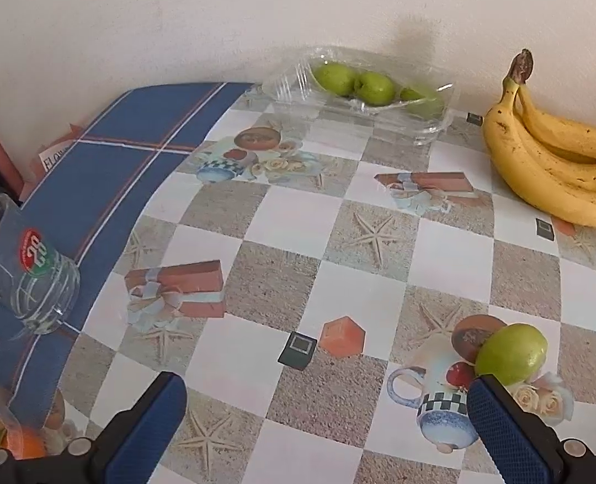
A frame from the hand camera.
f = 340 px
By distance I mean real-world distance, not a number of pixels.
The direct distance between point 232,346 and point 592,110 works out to 47cm.
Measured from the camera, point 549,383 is 18cm away.
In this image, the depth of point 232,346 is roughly 23cm.
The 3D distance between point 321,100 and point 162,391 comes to 30cm.
